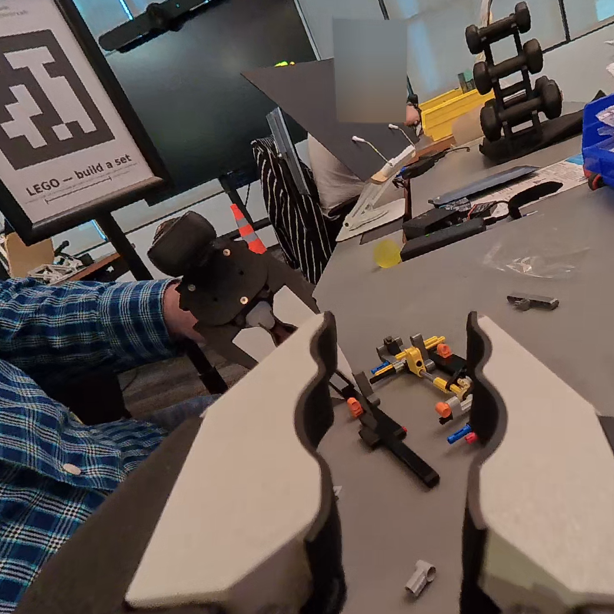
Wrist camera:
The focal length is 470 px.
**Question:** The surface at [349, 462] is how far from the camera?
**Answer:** Depth: 31.4 centimetres.

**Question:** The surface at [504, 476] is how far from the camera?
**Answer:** Depth: 7.1 centimetres.

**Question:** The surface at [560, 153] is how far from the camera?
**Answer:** Depth: 93.9 centimetres.

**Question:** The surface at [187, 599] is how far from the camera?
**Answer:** Depth: 6.2 centimetres.

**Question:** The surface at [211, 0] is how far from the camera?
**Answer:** Depth: 356.9 centimetres.

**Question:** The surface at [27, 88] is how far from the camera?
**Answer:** Depth: 80.1 centimetres.

